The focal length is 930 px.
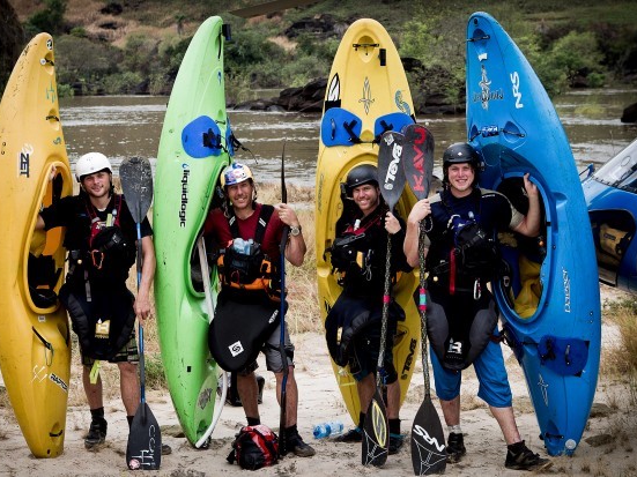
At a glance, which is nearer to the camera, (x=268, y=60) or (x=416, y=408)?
(x=416, y=408)

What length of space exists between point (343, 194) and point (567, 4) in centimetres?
6421

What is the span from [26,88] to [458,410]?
124 inches

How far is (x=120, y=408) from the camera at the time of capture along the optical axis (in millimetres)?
6397

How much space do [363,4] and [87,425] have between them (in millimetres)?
34706

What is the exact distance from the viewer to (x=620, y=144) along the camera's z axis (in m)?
26.2

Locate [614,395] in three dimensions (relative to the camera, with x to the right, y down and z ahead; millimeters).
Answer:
(1926, 1023, 6062)

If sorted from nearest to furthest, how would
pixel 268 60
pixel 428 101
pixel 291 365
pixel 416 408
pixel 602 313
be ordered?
pixel 291 365
pixel 416 408
pixel 602 313
pixel 428 101
pixel 268 60

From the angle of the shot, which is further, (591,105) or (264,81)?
(264,81)

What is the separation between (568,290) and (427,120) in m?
30.8

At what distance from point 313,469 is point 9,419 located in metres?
2.23

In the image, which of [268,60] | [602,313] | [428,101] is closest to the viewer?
[602,313]

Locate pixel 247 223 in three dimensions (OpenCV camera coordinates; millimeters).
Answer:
(-404, -86, 5307)

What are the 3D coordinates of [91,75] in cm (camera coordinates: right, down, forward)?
(-1550, -1115, 6314)

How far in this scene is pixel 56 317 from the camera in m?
5.40

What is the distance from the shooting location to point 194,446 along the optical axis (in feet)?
17.8

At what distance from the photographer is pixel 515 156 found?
210 inches

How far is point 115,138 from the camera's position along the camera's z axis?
32.3m

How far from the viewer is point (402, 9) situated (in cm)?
4551

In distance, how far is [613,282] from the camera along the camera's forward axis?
5.65 meters

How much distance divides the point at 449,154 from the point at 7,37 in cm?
1608

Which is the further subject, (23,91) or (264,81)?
(264,81)

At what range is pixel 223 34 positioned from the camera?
250 inches
